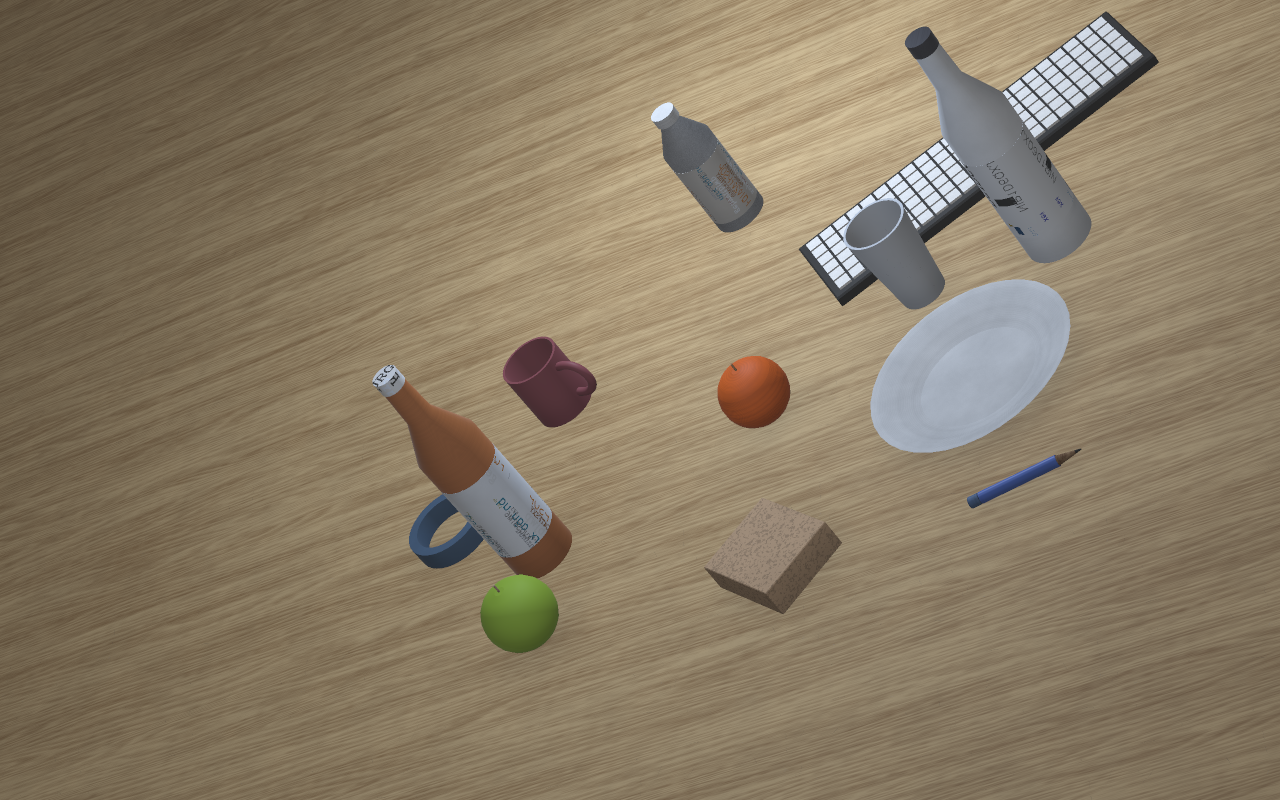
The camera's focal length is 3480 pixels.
Prompt: how far is the box at pixel [773, 555] from pixel [820, 547] in real life
Response: 0.05 m

Prompt: Along the viewing direction, how far away is pixel [494, 621]?
Response: 3.67 m

Prompt: If you measured straight from the plate at pixel [970, 366] to pixel [971, 142] with a ruler, what would you get?
Response: 0.23 m

Prompt: Please determine how far apart the cup at pixel [895, 252] and pixel [543, 693] are.
Response: 0.59 m

Prompt: Give the depth of the box at pixel [773, 555] relative to the camera.
Response: 3.53 m

Prompt: What is the true 3D distance from pixel [494, 621] to pixel [117, 688]?
Response: 0.66 m

